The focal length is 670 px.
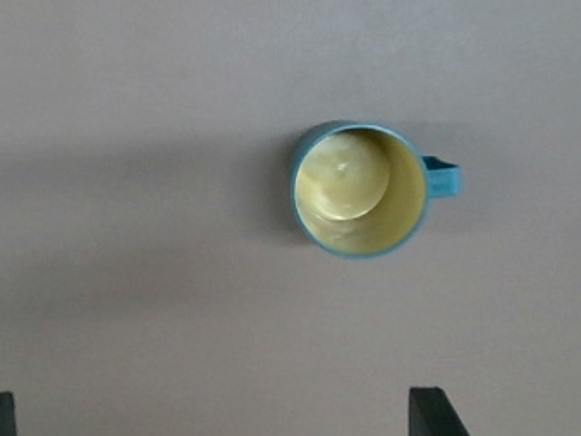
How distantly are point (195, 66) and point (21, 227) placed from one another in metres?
0.18

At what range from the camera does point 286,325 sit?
51.3cm

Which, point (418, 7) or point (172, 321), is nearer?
point (418, 7)

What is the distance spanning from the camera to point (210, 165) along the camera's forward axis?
487 millimetres

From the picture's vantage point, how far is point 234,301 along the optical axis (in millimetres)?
507

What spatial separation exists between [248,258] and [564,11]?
29.2 cm

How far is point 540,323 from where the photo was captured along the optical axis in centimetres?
52.1

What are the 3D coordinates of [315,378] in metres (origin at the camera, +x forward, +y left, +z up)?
(0.522, -0.018, -0.122)

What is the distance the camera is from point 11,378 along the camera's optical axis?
1.676 ft

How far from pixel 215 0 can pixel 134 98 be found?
3.62 inches

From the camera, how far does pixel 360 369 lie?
1.712ft

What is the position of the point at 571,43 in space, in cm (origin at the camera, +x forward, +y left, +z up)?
(48.2, -20.3, 12.7)

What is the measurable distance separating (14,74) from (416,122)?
0.971 ft

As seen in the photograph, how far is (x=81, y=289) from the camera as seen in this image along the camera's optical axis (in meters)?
0.50

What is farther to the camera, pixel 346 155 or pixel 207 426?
pixel 207 426

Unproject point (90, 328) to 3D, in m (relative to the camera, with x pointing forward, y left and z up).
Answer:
(0.506, 0.152, -0.084)

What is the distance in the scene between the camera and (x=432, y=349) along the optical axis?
0.52 m

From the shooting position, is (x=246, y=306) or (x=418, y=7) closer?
(x=418, y=7)

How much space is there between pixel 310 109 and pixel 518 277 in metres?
0.20

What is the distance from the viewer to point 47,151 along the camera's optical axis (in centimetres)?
47.9

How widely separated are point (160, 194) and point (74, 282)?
0.308ft
